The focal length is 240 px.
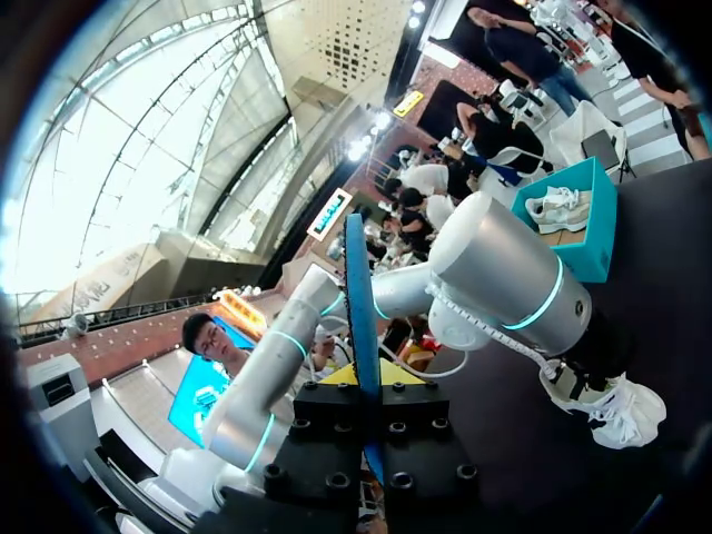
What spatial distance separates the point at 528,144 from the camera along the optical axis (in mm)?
1467

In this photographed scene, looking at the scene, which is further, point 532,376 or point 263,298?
point 263,298

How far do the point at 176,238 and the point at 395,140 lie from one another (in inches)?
246.42

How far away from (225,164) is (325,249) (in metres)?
3.948

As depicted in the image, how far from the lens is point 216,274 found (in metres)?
5.223

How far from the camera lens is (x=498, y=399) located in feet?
1.541

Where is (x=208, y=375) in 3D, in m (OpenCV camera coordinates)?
(-1.092, 0.678, 1.173)

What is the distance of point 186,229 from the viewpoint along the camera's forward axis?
13.619ft

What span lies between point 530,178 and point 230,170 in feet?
19.873

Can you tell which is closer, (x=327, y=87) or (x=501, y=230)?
(x=501, y=230)

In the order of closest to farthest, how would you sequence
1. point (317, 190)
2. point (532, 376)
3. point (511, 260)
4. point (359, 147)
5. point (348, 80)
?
point (511, 260) < point (532, 376) < point (348, 80) < point (359, 147) < point (317, 190)

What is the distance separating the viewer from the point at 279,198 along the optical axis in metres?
6.179

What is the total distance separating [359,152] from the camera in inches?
252.07

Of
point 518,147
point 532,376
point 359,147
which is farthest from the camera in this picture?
point 359,147

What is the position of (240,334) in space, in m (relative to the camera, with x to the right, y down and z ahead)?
(-0.843, 0.388, 1.300)

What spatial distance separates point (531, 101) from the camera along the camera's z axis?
2480 millimetres

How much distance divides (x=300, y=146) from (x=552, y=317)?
7.024 metres

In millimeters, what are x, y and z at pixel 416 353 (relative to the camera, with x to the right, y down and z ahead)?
(395, 708, 1984)

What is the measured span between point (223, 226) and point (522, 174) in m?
6.400

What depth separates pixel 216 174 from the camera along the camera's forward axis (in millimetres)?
4227

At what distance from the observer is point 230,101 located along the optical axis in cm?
324.2

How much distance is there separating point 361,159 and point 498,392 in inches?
280.06
